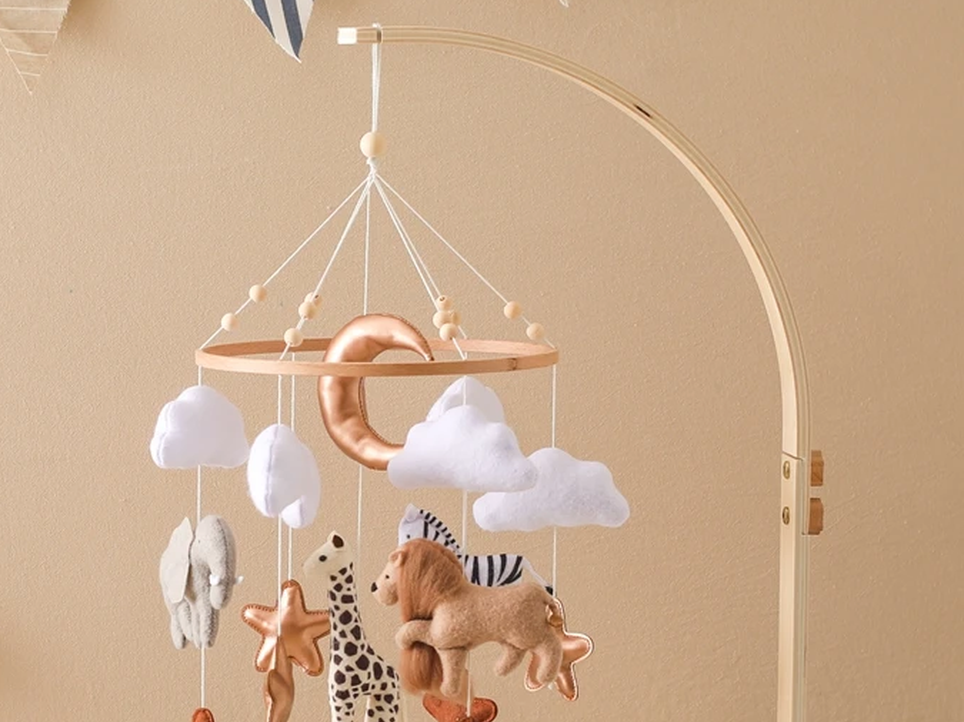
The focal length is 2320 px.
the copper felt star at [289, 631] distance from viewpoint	1.52 m.
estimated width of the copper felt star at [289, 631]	0.06 m.
